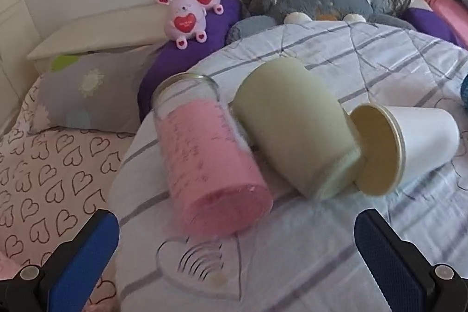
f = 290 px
Question: In a frame centered on the white paper cup at <406, 143> with image x pointing right, is the x coordinate of the pink cup at <218, 189> negative or positive?
Answer: negative

Question: Which edge of the image, right or left, should be trimmed inward to remove the pink cup at <218, 189> while keeping the white paper cup at <406, 143>?
Answer: left

